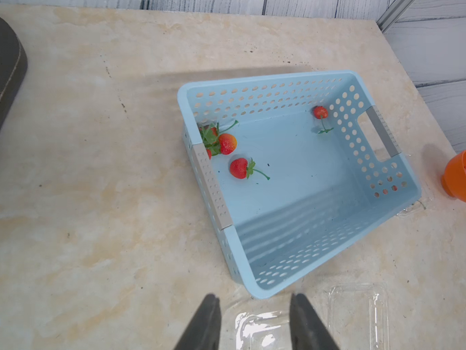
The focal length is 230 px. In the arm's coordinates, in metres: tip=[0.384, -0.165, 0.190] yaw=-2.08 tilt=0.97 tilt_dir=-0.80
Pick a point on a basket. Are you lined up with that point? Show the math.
Basket: pixel (268, 97)
Where the gripper would land if it went straight down: (183, 288)
Error right in the image: about 0.083 m
Error up in the image: about 0.219 m
Image right, in the arm's axes = (cos(yaw), sin(yaw)) = (cos(-2.08), sin(-2.08)) = (-0.487, -0.873)
Image up, in the arm's axes = (-sin(yaw), cos(yaw)) = (0.873, -0.487)
Move = error right * image right + error up * image up = 0.083 * (-0.487, -0.873) + 0.219 * (0.873, -0.487) = (0.151, -0.179) m
Target = tip + move = (0.384, -0.165) + (0.151, -0.179) = (0.535, -0.344) m
Distance to move = sqrt(0.151^2 + (-0.179)^2) = 0.234 m
Lined up (within 0.02 m)? 0.234 >= 0.02, so no
